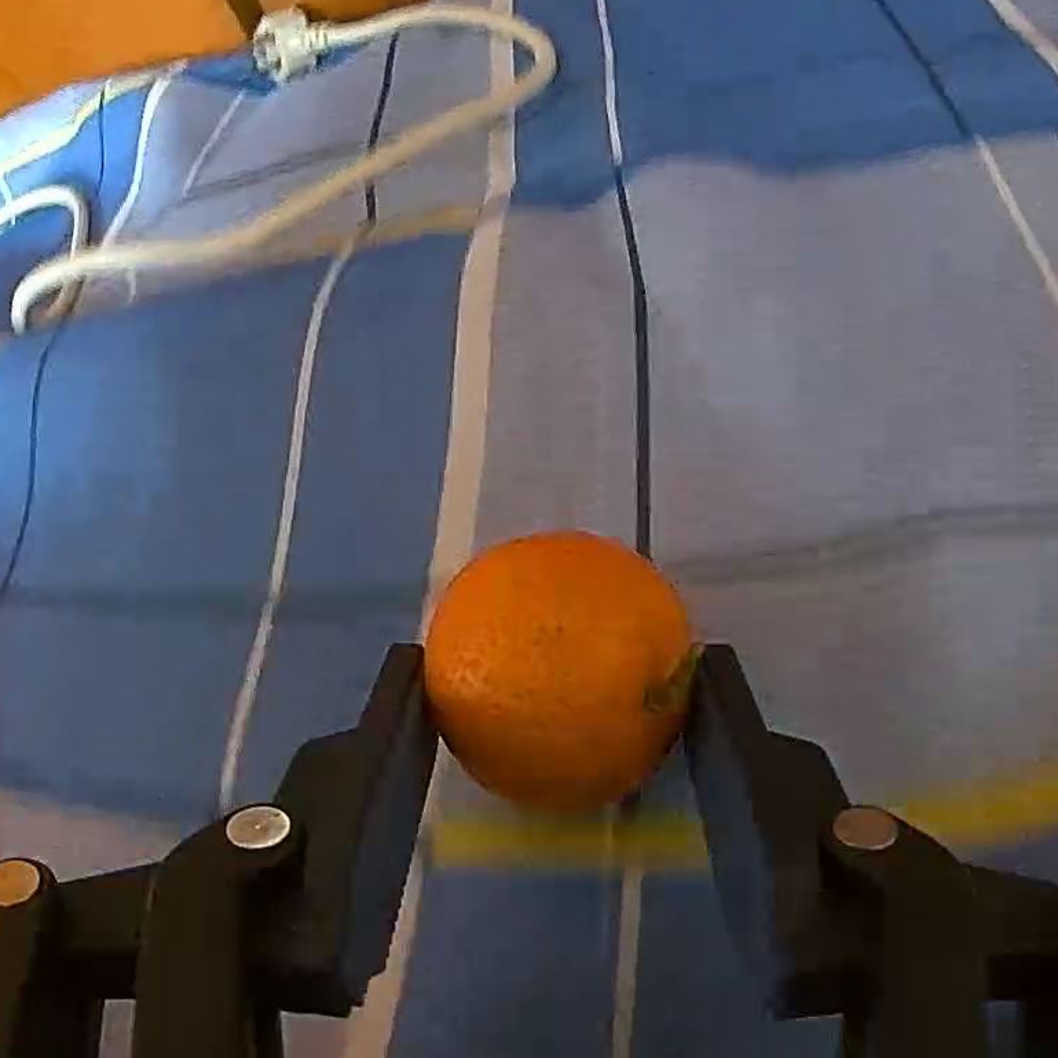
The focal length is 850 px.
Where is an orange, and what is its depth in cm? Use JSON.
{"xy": [557, 665], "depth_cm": 10.3}
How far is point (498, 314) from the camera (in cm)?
19.2
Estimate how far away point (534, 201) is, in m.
0.214
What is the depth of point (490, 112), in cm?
24.1
